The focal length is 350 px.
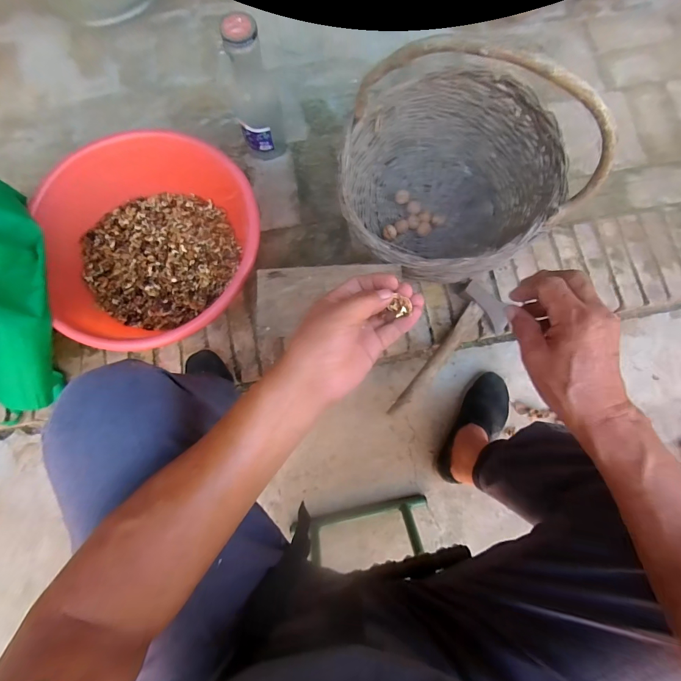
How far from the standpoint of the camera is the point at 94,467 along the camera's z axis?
0.29 meters

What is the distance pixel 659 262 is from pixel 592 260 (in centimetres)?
16.6

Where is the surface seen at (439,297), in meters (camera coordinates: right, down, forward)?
(0.234, -0.102, 0.819)

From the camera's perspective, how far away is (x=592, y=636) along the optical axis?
0.33 m

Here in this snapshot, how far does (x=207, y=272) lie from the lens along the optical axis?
792 millimetres

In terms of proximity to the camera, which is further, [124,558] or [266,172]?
[266,172]

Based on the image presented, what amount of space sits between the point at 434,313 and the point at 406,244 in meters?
0.18

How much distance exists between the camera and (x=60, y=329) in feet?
2.08

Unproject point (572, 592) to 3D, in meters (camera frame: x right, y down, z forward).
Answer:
(0.242, 0.263, 0.361)

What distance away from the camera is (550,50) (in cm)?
94.9

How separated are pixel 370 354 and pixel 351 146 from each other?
49.7 cm

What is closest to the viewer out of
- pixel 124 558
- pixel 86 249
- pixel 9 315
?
pixel 124 558

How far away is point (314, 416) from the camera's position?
0.32m

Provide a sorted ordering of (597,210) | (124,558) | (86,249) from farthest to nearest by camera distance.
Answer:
1. (597,210)
2. (86,249)
3. (124,558)

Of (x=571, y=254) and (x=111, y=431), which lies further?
(x=571, y=254)

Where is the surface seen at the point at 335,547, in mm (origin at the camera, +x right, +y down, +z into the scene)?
(-11, 443, 740)

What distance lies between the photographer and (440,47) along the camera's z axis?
17.99 inches

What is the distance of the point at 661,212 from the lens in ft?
2.87

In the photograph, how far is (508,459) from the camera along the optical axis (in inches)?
22.73

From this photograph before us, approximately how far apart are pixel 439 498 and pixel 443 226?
0.64 meters

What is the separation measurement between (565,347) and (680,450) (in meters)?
0.79

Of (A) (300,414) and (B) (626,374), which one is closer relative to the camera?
(A) (300,414)

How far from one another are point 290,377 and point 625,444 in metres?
0.28
